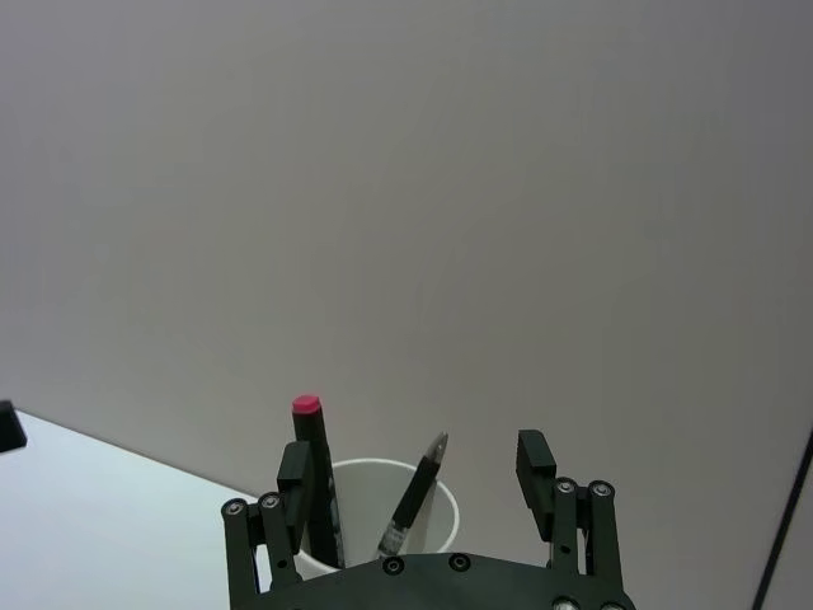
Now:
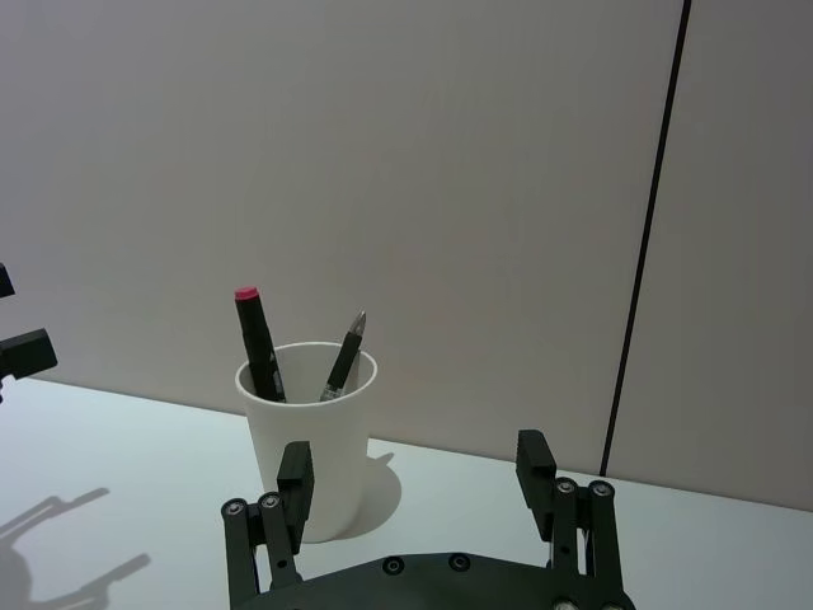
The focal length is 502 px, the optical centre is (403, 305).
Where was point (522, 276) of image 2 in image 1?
[654, 408]
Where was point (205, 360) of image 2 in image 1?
[254, 441]
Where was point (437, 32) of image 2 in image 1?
[576, 101]
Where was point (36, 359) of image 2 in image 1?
moved
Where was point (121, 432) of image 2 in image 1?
[154, 517]
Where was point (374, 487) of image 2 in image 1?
out of view
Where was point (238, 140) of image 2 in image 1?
[316, 208]
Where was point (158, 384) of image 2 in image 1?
[201, 458]
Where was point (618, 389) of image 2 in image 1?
[775, 570]
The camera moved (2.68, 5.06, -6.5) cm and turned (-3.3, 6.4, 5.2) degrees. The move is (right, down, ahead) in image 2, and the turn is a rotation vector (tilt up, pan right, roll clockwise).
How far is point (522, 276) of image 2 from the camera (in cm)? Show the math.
Same point in image 1: (654, 408)
Lens distortion: small
With the camera's turn undone = (654, 408) rotated by (3.3, -6.4, -5.2) degrees = (592, 355)
Shift in y = 355 − 276 = 79 px
Pixels from centre = 355 − 305 = 50 px
Depth = (focal length × move down − pixels from centre × move ahead) / shift = (502 × 5.06 − 50 × (-6.5)) / 79 = (2540.12 − (-325)) / 79 = 2865.12 / 79 = 36.3 cm
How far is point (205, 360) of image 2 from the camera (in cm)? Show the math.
Same point in image 1: (254, 441)
Lens distortion: small
With the camera's turn undone = (254, 441) rotated by (3.3, -6.4, -5.2) degrees = (206, 431)
Shift in y = 431 − 360 = 71 px
Pixels from centre = 431 − 305 = 126 px
Depth = (focal length × move down − pixels from centre × move ahead) / shift = (502 × 5.06 − 126 × (-6.5)) / 71 = (2540.12 − (-819)) / 71 = 3359.12 / 71 = 47.3 cm
